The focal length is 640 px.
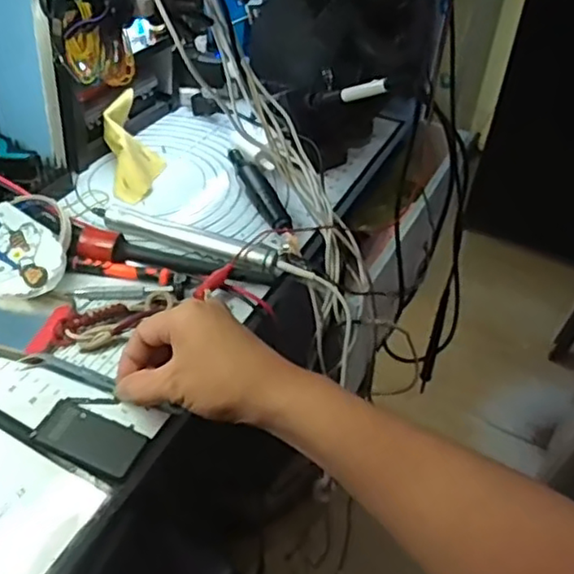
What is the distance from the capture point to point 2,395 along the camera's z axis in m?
0.479

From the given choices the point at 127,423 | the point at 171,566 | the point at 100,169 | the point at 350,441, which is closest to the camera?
the point at 350,441

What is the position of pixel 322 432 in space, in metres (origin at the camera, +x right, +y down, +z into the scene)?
(0.020, 0.083, 0.400)

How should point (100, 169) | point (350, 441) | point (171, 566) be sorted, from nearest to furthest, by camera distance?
point (350, 441) → point (100, 169) → point (171, 566)

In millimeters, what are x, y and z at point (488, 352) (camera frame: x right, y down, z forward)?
(467, 142, 1570)

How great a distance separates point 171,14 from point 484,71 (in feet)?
5.404

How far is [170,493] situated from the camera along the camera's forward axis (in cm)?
91.2

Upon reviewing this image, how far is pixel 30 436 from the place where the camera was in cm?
45.5

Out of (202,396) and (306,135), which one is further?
(306,135)

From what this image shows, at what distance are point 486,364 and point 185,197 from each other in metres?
1.088

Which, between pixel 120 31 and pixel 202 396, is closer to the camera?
pixel 202 396

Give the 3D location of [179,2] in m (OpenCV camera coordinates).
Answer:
(-0.091, -0.241, 0.512)

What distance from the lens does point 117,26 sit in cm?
52.3

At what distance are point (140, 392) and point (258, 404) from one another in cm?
8.8

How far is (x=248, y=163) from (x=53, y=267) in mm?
248

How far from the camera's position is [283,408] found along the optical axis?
1.343 ft

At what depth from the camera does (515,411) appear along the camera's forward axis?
1.384 meters

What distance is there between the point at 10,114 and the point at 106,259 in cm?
21.9

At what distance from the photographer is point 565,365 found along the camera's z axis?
1579 mm

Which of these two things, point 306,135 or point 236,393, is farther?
point 306,135

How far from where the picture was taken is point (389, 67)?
28.11 inches

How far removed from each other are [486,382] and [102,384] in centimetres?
124.2

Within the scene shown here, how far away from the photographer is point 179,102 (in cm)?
80.0
